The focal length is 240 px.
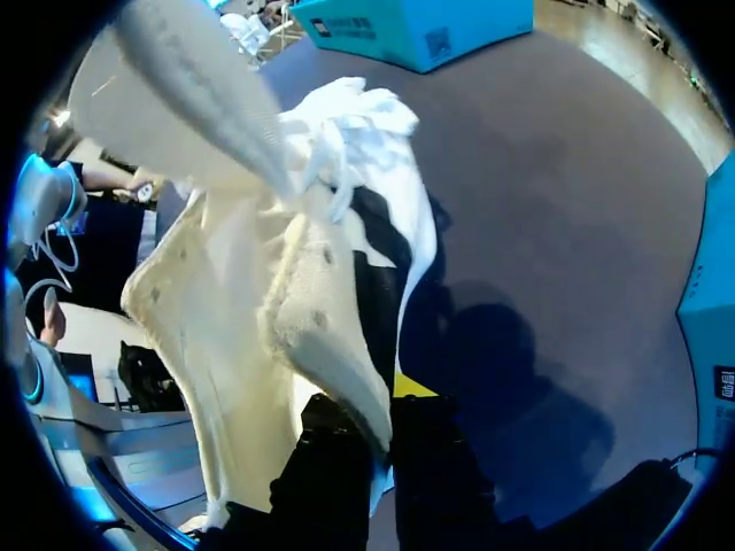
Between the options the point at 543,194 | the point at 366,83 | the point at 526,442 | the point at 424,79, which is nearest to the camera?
the point at 526,442

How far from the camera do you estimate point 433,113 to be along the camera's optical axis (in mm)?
214

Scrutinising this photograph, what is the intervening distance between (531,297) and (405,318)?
0.333 feet

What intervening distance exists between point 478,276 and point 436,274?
0.033 metres

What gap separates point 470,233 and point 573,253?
93 mm

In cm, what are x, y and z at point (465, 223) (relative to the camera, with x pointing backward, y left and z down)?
(-18.7, -6.7, -4.8)

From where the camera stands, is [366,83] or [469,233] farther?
[366,83]

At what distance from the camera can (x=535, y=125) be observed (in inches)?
6.90

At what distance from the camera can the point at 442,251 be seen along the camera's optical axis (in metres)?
0.190

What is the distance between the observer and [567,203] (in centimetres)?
15.8

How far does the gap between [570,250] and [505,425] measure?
150 millimetres

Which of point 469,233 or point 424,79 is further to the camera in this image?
point 424,79

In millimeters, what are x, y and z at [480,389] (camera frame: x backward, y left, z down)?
(-163, -75, 83)

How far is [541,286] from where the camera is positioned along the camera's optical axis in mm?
159

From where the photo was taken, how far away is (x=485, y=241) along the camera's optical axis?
180 mm

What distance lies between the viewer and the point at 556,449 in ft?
0.418

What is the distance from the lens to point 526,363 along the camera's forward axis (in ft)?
0.506
